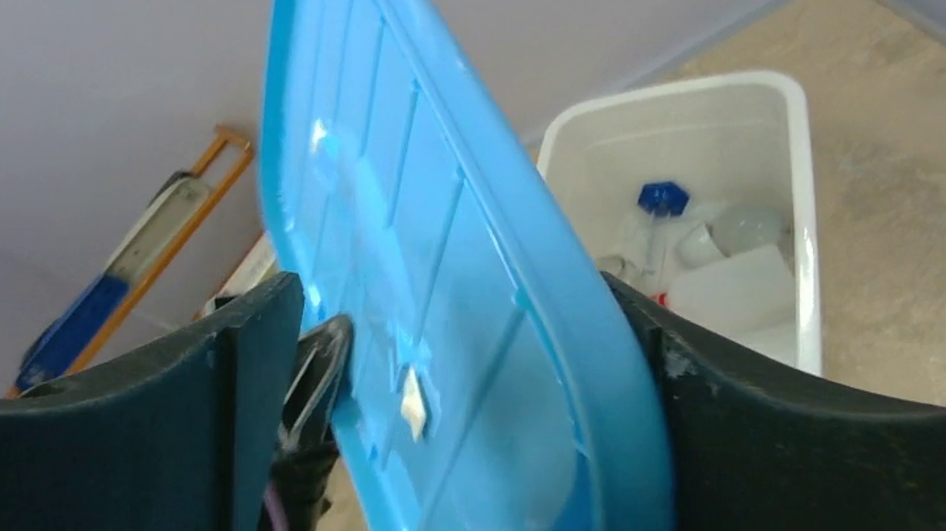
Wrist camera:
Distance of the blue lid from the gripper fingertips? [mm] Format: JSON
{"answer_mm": 44}
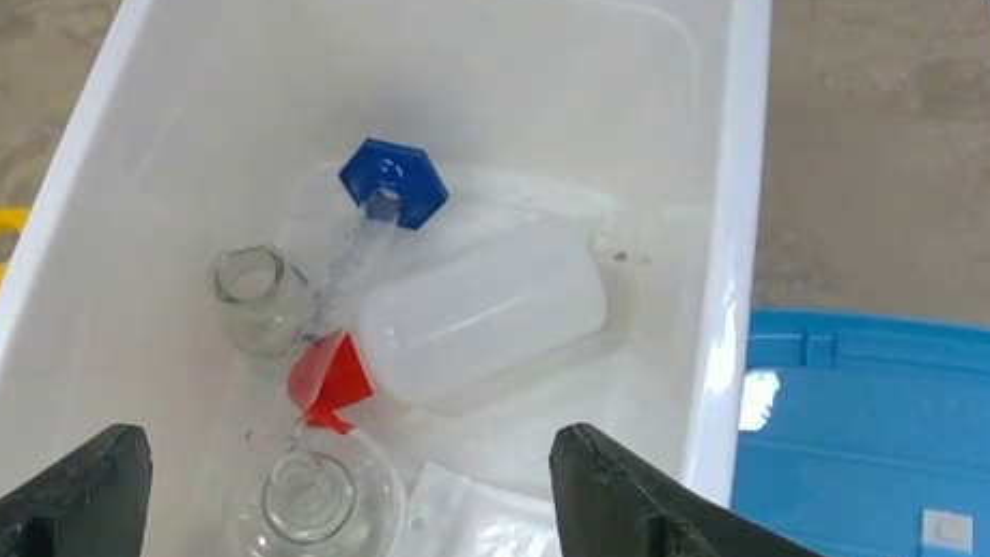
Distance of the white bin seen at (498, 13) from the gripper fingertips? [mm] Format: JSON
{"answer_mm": 305}
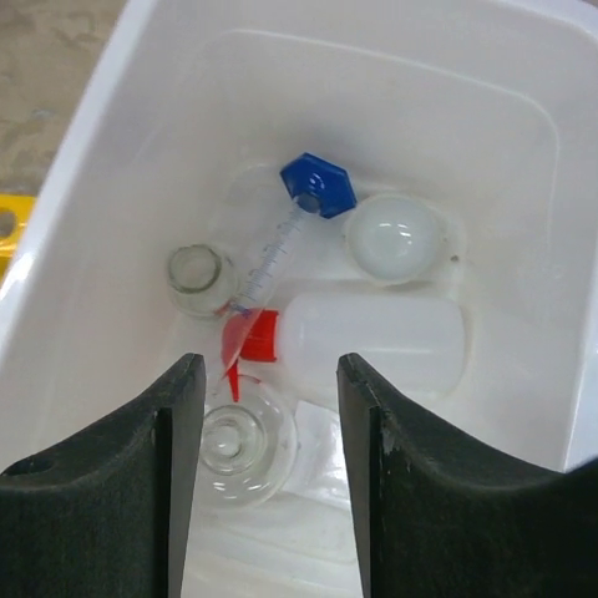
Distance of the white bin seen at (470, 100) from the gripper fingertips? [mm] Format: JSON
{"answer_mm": 219}
